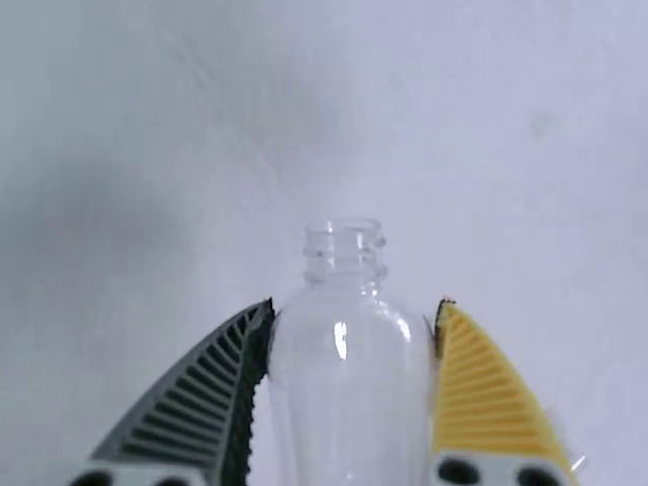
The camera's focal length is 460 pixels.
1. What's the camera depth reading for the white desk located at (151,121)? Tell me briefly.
The depth is 8.5 inches.
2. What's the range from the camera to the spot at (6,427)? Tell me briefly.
I'd estimate 7.5 inches.
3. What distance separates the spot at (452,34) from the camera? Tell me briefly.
It's 9.6 inches away.
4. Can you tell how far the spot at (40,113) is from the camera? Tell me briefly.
The spot at (40,113) sits about 8.2 inches away.
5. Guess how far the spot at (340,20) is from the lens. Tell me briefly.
9.3 inches or so.
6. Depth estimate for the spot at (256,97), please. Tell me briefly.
Somewhere near 8.8 inches.
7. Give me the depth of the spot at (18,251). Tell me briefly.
I'd estimate 7.9 inches.
